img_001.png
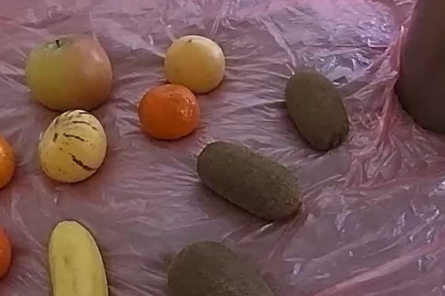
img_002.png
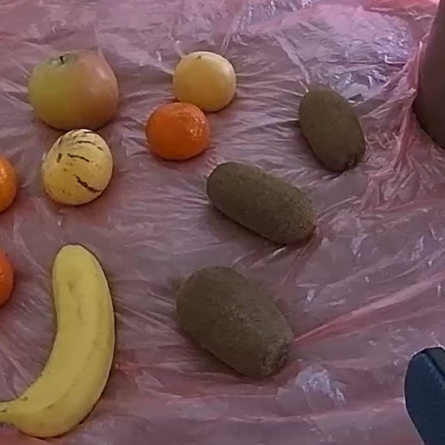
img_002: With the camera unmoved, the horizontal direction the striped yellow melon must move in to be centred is right.
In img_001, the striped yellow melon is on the left.
